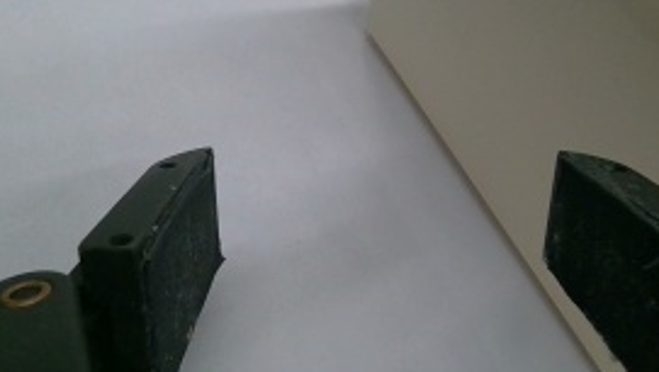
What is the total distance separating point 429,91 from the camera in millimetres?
170

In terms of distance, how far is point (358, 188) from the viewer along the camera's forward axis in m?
0.157

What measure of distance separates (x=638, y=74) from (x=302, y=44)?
104 millimetres

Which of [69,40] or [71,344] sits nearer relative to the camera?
[71,344]

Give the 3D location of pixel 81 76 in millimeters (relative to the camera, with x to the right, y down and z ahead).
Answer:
(-70, -31, 148)

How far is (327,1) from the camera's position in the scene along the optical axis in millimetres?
194

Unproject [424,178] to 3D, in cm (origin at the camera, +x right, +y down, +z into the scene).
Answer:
(3.0, -0.2, 16.6)

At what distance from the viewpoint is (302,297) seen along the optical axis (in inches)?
5.31

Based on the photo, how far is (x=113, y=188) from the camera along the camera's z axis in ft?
0.441

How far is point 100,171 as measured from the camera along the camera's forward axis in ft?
0.445

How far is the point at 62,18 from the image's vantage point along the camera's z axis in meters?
0.156

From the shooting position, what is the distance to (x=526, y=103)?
0.460ft

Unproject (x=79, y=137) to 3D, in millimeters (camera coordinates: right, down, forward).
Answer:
(-66, -13, 139)

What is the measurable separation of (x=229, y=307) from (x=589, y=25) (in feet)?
0.349

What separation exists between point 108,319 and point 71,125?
0.087m

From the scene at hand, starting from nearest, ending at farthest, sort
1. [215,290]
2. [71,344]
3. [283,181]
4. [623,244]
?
[71,344]
[623,244]
[215,290]
[283,181]

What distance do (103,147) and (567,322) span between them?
0.139m

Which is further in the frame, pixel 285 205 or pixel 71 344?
pixel 285 205

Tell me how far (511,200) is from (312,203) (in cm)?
5.8

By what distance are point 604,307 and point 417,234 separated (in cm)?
7.3

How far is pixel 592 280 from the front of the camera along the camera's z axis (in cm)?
8.7

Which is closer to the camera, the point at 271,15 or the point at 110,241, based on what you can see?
the point at 110,241

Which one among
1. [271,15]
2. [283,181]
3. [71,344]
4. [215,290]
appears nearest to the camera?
[71,344]
